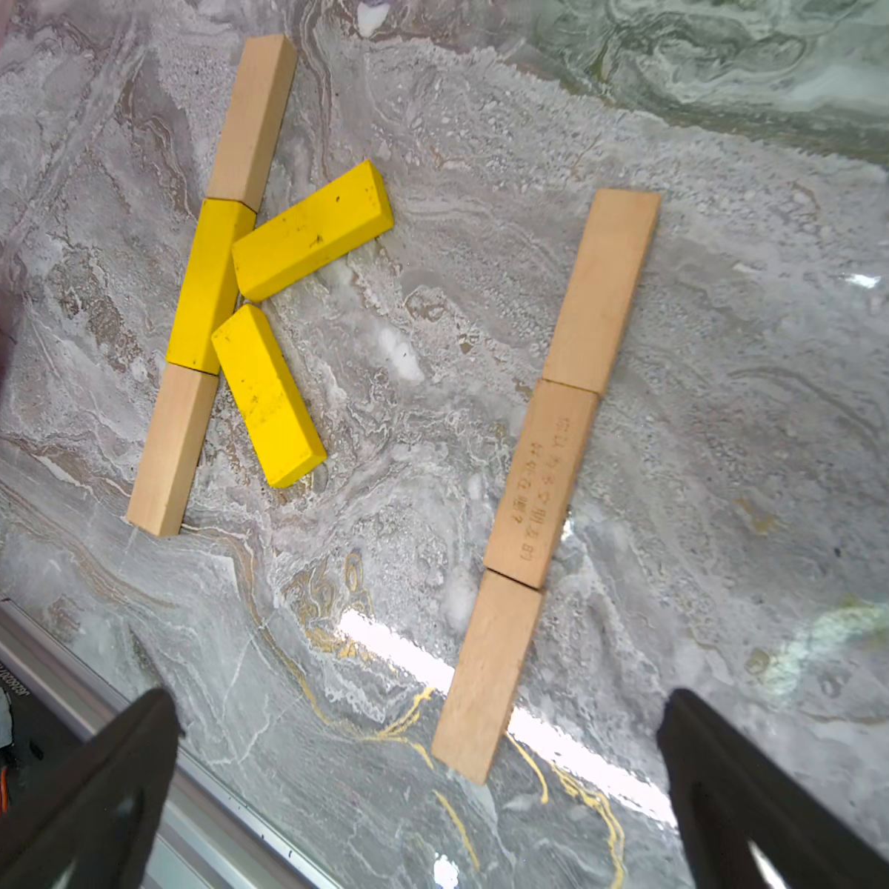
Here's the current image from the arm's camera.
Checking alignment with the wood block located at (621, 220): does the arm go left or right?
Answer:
Right.
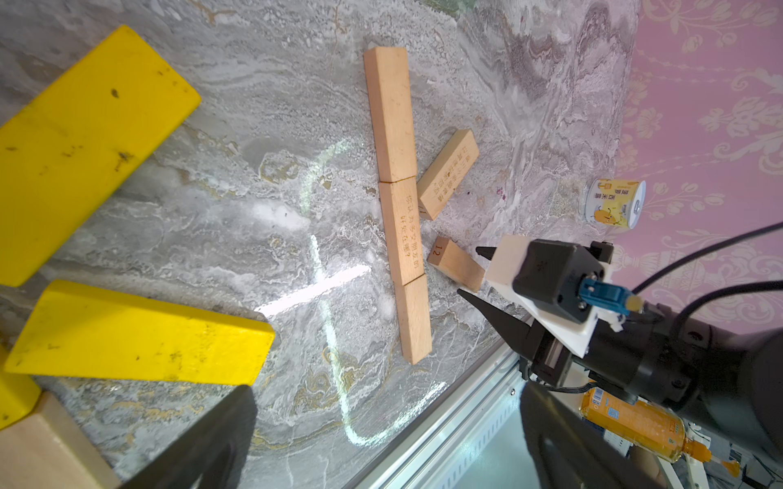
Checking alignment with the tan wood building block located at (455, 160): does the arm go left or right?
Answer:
Right.
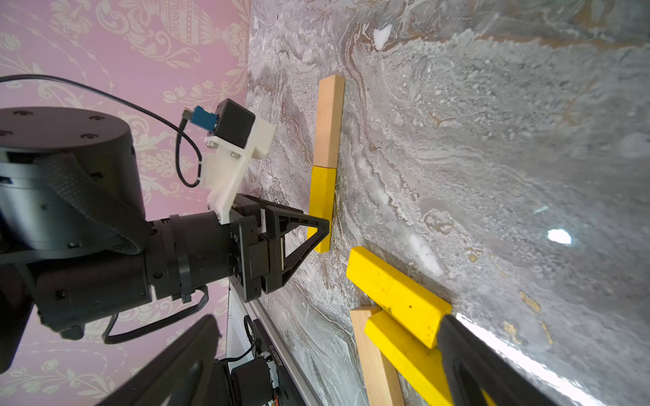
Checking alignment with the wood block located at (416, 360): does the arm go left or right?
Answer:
Right.
